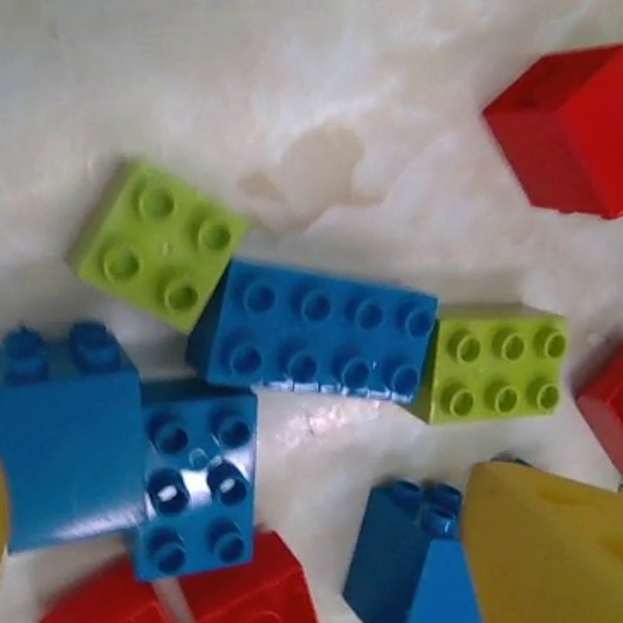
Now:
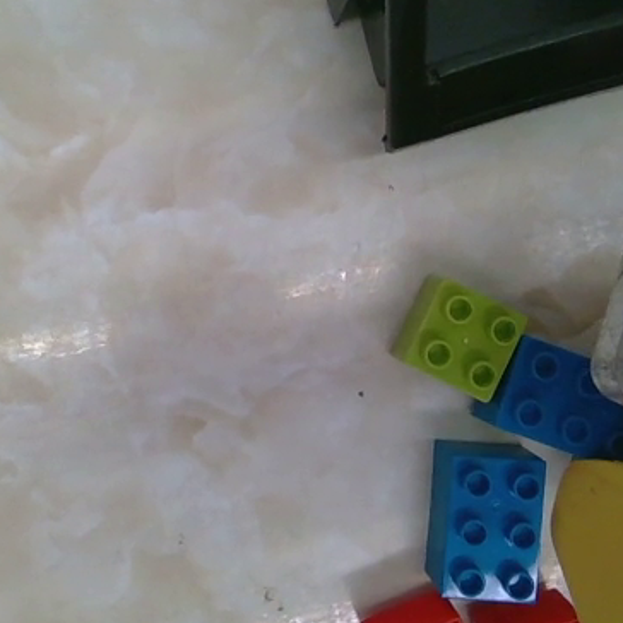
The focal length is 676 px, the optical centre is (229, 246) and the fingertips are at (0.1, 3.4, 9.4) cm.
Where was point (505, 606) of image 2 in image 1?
[215, 573]
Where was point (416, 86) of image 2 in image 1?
out of view
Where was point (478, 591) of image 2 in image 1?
[180, 565]
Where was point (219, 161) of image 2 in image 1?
out of view
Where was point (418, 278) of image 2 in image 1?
[102, 164]
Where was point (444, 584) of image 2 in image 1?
[138, 564]
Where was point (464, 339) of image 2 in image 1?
[161, 246]
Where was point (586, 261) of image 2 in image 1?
[313, 136]
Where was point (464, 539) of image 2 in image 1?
[160, 510]
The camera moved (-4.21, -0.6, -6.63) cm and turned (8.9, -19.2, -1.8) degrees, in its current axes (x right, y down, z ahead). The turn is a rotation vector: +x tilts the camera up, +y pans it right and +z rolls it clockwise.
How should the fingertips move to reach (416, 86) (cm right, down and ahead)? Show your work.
Same point in image 1: out of view, so can't triangulate
Estimated depth ≈ 19.2 cm
Right of the camera = (x - centre x) · depth / focal length = (416 - 229) · 19.2 / 676 = 5.3 cm
Down from the camera = (y - centre y) · depth / focal length = (86 - 246) · 19.2 / 676 = -4.5 cm
Offset = (right, down, depth) - fingertips = (5.3, -4.5, 19.2) - (0.1, 3.4, 9.4) = (5.2, -7.9, 9.8) cm
Between the fingers? no
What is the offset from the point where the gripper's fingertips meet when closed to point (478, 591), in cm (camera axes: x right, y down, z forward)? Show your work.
Same point in image 1: (180, 565)
Lens distortion: small
Without the rotation = (180, 565) rotated by (-8.9, 19.2, 1.8) degrees = (404, 720)
Disparity in y = 720 - 591 = 129 px
Pixels from centre = 720 - 246 = 474 px
Depth = (focal length · move down - pixels from centre · move ahead) / disparity = (676 · (-0.6) - 474 · (-6.63)) / 129 = (-405.6 - (-3142.62)) / 129 = 2737.02 / 129 = 21.2 cm
Right of the camera = (x - centre x) · depth / focal length = (478 - 229) · 21.2 / 676 = 7.8 cm
Down from the camera = (y - centre y) · depth / focal length = (591 - 246) · 21.2 / 676 = 10.8 cm
Offset = (right, down, depth) - fingertips = (7.8, 10.8, 21.2) - (0.1, 3.4, 9.4) = (7.7, 7.4, 11.8) cm
Between the fingers? no
